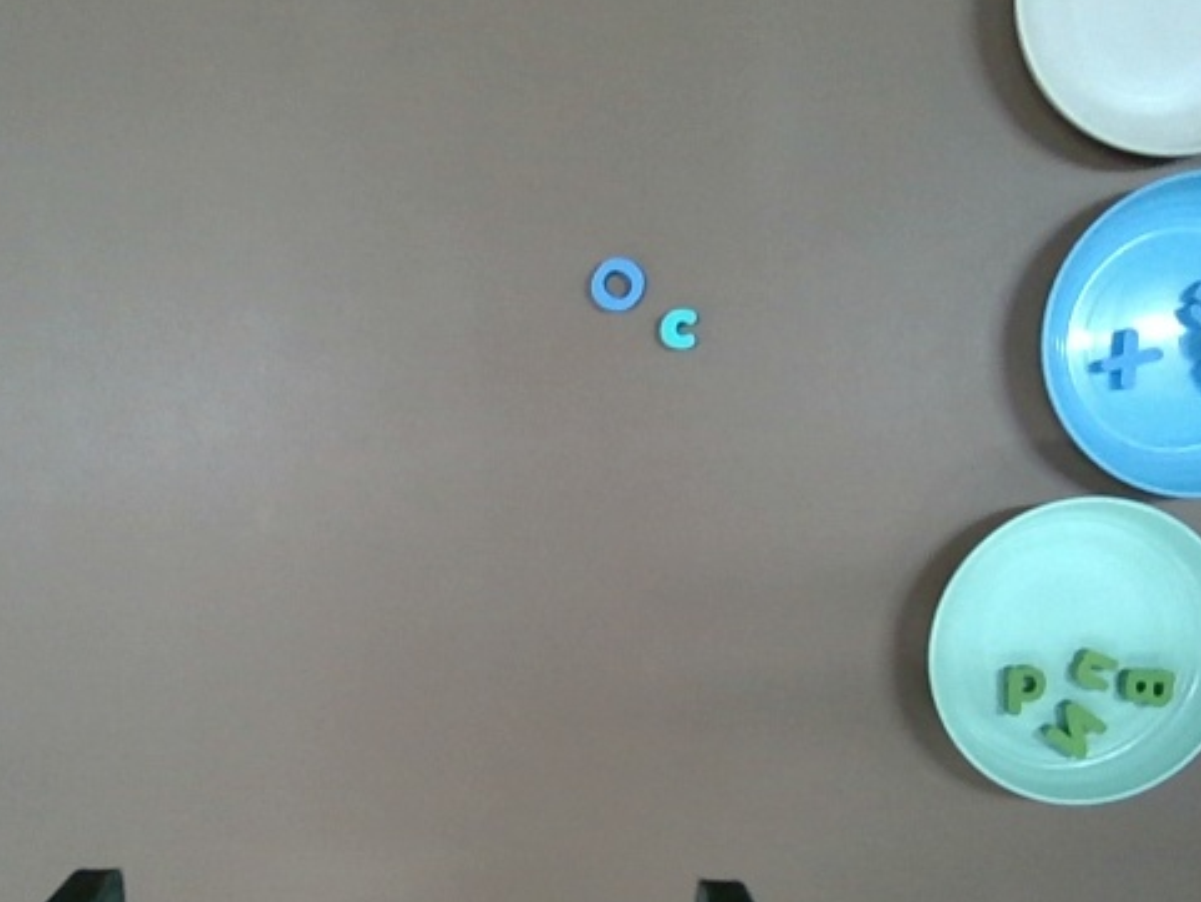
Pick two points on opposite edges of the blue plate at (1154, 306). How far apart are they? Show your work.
Physical size: about 18.6 cm
Edge pixels: (1152, 186), (1152, 490)
Apparent size = 490 - 186 = 304 px
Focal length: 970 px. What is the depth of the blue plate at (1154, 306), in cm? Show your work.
Distance from the camera = focal length * physical size / apparent size = 970 * 18.6 / 304 = 59.3 cm
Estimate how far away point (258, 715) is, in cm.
65.7
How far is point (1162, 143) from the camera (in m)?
0.585
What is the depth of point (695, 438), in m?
0.630
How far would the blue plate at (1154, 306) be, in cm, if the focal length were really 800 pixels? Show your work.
Distance from the camera = focal length * physical size / apparent size = 800 * 18.6 / 304 = 48.9 cm
